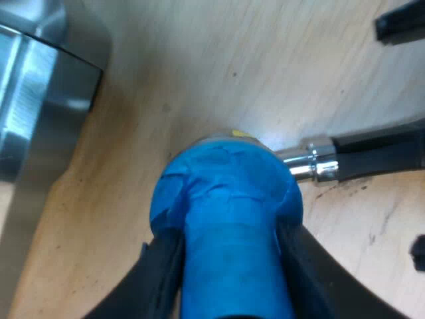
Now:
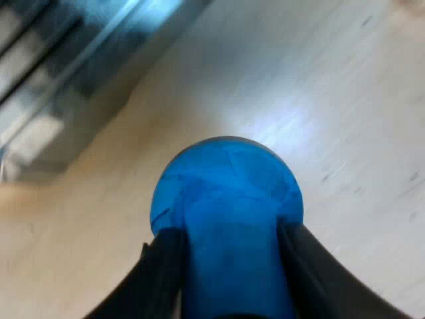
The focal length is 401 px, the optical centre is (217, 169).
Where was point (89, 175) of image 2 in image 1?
out of view
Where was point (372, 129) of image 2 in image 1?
out of view
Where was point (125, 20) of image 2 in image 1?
out of view
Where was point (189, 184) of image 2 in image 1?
moved
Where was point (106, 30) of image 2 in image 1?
out of view
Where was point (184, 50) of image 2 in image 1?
out of view
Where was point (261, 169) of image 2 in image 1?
moved
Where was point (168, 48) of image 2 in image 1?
out of view
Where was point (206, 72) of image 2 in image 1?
out of view
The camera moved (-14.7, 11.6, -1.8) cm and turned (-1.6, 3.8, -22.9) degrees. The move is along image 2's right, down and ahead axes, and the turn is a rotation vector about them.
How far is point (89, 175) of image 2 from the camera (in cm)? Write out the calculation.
Same point in image 1: out of view, so can't triangulate
Depth ≈ 26.1 cm
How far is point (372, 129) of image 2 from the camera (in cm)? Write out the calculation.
Same point in image 1: out of view, so can't triangulate
Depth ≈ 26.5 cm
